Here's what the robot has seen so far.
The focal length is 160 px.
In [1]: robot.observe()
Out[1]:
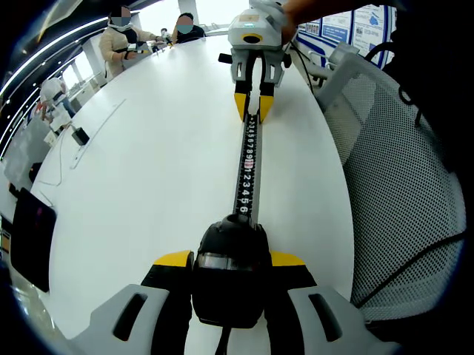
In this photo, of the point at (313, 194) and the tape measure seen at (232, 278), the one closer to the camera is the tape measure seen at (232, 278).
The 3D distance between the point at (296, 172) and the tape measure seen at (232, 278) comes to 0.171 m.
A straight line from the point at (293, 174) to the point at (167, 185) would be 0.178 m long.
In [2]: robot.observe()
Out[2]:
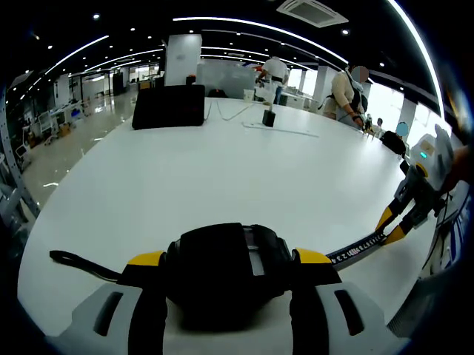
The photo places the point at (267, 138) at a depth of 0.441 m.
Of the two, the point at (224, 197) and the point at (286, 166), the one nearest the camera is the point at (224, 197).
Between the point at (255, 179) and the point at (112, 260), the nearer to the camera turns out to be the point at (112, 260).
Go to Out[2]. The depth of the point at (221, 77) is 1.006 m.
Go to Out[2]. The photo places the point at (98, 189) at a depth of 0.200 m.
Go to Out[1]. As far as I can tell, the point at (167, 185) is 0.209 m from the camera.
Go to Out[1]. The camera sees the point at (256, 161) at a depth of 0.214 m.
